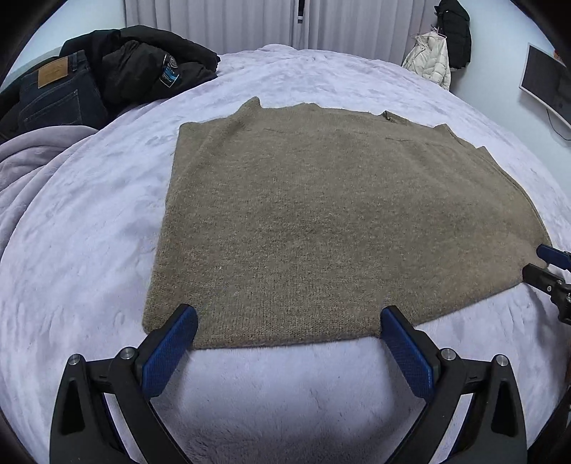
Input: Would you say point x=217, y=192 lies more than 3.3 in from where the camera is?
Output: Yes
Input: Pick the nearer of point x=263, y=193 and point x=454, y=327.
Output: Point x=454, y=327
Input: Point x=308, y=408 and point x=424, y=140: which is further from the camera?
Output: Point x=424, y=140
